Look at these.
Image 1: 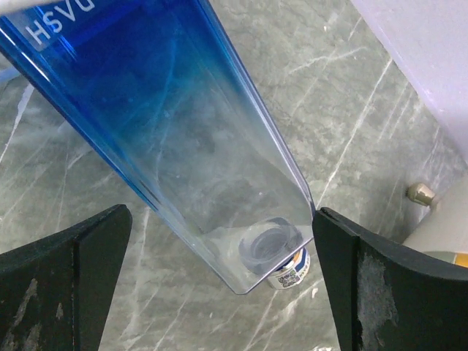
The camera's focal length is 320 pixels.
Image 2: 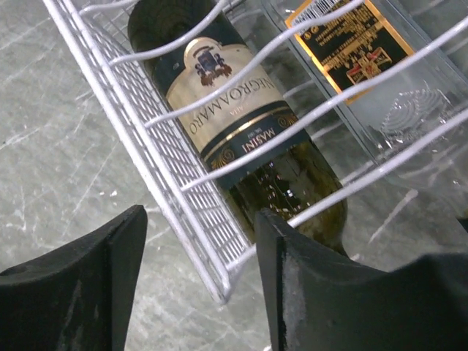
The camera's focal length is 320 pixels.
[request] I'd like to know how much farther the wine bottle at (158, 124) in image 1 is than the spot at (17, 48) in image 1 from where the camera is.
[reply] 2.5cm
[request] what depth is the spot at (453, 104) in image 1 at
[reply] 37.9cm
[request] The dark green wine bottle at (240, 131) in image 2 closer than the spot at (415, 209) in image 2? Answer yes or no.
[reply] yes
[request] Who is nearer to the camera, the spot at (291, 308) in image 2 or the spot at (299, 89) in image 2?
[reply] the spot at (291, 308) in image 2
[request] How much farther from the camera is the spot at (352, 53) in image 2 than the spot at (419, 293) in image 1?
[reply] 13.6cm
